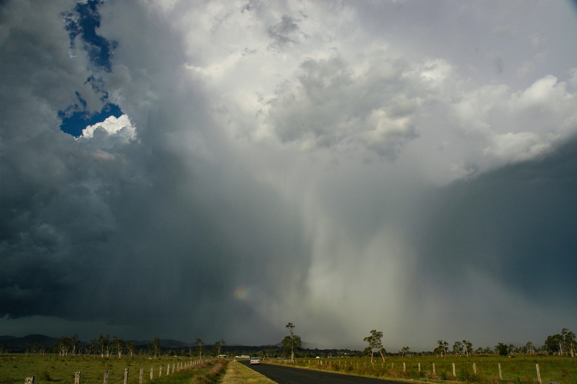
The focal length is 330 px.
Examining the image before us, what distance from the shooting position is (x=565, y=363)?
213ft

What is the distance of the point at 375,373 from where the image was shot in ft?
121

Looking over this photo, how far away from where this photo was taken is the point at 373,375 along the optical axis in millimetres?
36281

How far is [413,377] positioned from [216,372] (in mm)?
22843

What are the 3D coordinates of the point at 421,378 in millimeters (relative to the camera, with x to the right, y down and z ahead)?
(12640, 17714, 31219)

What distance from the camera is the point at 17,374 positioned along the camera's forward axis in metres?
44.6

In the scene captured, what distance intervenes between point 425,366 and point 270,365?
34.3 metres

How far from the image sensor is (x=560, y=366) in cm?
5516

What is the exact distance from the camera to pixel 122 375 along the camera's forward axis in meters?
46.6

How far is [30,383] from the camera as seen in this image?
931 centimetres

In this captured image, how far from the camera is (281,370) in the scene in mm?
50750

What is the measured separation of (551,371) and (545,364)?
61.2 ft

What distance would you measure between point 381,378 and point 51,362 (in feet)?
273

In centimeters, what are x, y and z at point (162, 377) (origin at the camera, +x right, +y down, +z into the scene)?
(-1000, 1469, 2602)

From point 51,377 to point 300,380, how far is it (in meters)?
33.7

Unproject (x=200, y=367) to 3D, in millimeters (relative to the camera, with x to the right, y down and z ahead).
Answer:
(-11149, 22328, 41719)

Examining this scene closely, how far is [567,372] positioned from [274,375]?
39.7 metres

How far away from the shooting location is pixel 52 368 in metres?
58.0
